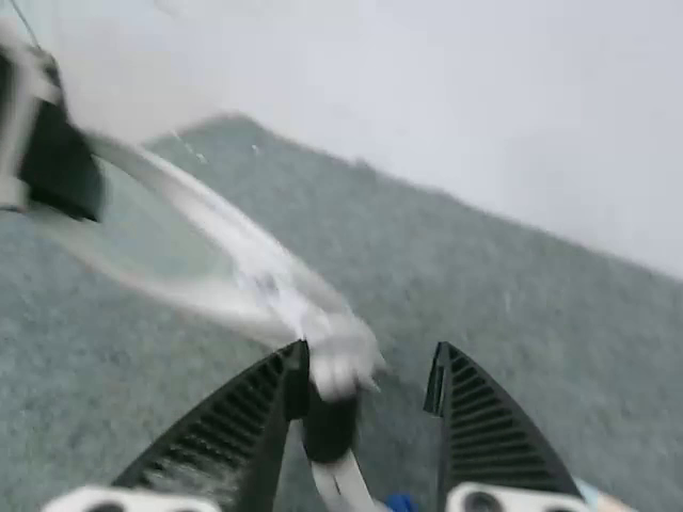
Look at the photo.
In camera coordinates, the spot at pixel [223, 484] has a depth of 7.9 centimetres.
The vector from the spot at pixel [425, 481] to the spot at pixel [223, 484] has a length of 22.4 centimetres.
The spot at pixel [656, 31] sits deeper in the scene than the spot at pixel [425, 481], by 4.6 centimetres.
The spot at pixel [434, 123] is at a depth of 45.8 centimetres.
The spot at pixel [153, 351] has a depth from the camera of 33.2 centimetres.
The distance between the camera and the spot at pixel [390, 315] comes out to 37.0 centimetres.
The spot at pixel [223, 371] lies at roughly 32.2 centimetres from the camera.
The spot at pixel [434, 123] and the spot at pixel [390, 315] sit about 20.0 centimetres from each other.
